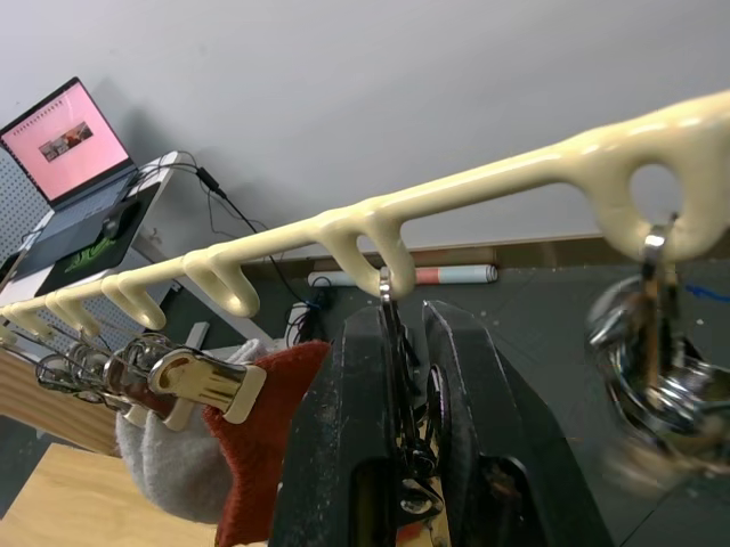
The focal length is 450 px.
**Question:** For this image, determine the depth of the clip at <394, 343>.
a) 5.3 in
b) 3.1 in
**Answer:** b

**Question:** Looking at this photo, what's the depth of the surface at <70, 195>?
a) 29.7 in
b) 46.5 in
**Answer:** b

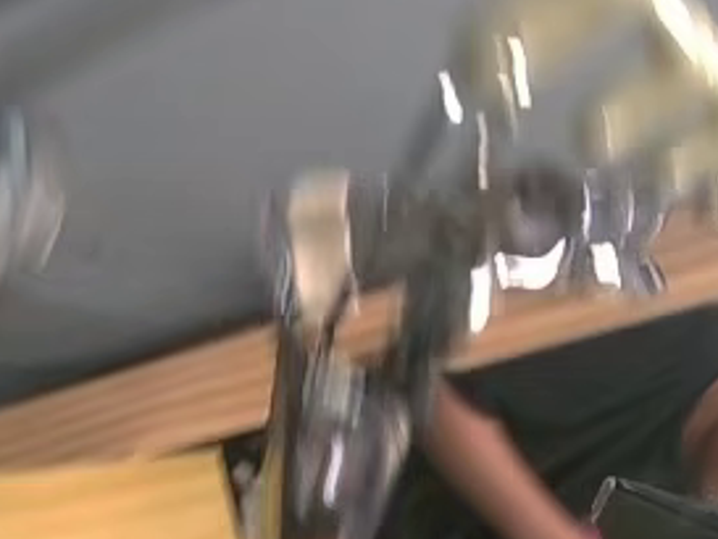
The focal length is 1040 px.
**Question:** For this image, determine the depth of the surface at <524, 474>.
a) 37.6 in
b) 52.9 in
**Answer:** a

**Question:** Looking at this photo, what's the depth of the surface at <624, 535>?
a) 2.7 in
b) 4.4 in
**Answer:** b

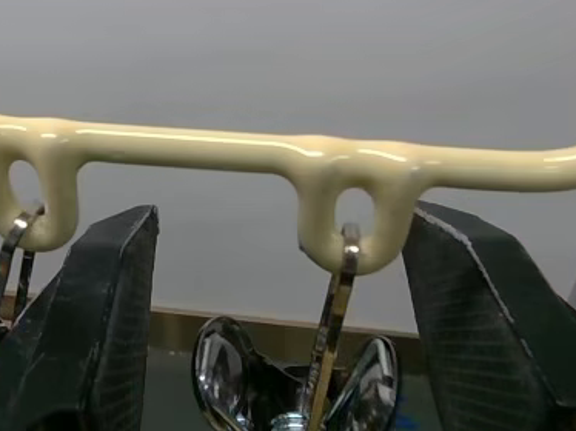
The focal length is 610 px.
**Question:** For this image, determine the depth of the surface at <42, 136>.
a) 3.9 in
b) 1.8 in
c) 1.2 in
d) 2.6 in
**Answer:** a

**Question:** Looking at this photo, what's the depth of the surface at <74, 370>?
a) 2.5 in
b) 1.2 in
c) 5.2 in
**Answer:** a

